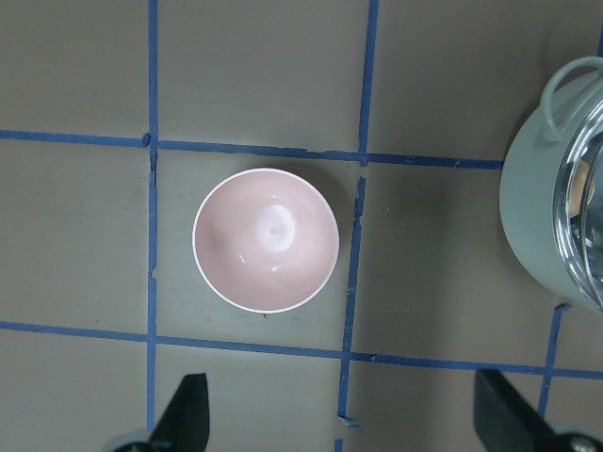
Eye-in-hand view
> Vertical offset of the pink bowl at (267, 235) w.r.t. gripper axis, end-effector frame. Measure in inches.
0.4 in up
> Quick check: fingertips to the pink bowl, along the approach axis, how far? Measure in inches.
13.7 in
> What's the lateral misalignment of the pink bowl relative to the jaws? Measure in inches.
2.2 in left
